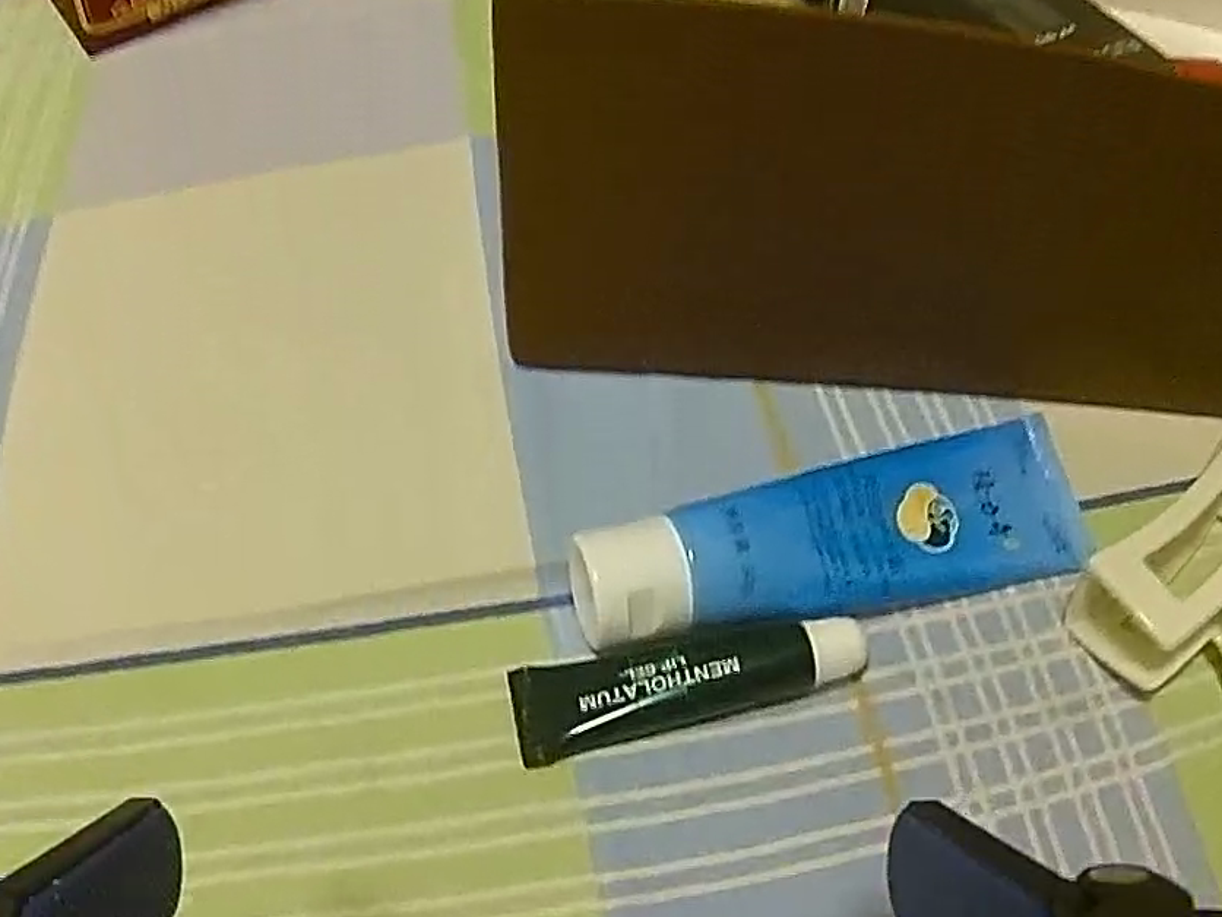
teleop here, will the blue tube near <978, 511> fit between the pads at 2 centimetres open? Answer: no
